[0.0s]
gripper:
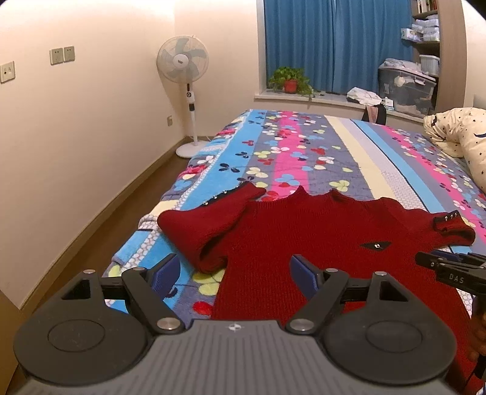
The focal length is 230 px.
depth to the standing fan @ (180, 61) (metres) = 1.5
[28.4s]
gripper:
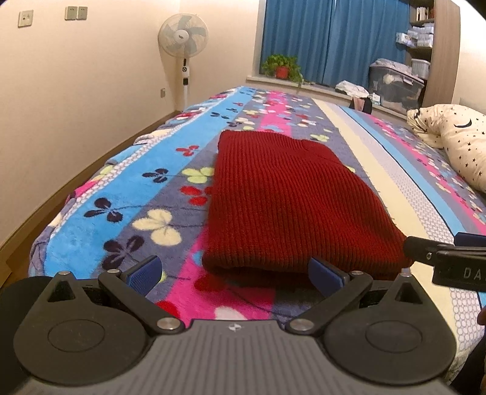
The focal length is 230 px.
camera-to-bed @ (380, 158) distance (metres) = 0.6
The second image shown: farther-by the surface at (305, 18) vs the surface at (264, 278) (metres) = 1.7
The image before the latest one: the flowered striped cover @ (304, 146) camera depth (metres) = 0.9
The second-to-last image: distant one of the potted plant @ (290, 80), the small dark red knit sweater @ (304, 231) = potted plant
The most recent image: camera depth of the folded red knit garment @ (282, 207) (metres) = 0.2
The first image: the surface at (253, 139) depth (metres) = 1.0
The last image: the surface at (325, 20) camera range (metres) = 1.9
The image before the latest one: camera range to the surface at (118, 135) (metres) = 1.3
